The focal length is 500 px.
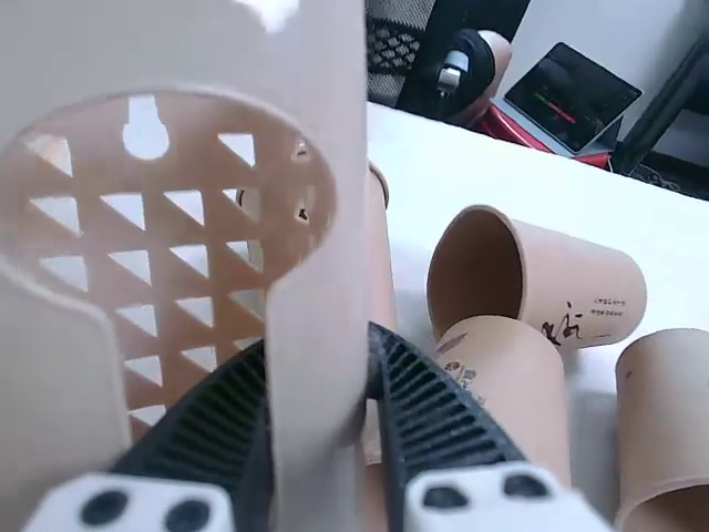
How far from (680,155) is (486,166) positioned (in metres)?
2.28

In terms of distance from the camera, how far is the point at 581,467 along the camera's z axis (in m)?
0.22

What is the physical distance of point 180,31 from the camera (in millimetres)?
78

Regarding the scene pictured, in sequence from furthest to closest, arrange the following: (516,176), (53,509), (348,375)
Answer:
1. (516,176)
2. (348,375)
3. (53,509)

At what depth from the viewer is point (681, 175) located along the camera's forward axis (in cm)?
229.2

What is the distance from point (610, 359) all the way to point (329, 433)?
22.7cm

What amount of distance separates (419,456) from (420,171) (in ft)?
0.99

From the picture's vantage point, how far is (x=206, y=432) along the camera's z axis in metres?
0.09

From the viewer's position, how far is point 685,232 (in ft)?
1.32

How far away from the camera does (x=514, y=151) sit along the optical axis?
42.6 centimetres

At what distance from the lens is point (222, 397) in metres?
0.10

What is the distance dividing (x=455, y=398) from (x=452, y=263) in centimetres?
15.3

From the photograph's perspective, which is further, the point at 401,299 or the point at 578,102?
the point at 578,102

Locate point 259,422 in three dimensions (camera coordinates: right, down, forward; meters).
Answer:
(-0.020, 0.029, 0.094)

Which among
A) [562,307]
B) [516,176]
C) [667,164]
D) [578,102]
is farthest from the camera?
[667,164]

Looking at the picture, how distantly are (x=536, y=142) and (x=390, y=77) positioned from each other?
2.116 ft

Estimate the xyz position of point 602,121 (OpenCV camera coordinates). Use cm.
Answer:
(56.5, -34.6, 119.7)

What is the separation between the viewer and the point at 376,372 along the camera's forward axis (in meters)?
0.11

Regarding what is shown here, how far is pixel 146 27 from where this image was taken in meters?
0.08

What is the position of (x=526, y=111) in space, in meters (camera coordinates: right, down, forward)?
(0.411, -0.395, 1.278)

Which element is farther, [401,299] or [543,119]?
[543,119]

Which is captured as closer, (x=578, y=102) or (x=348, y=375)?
(x=348, y=375)
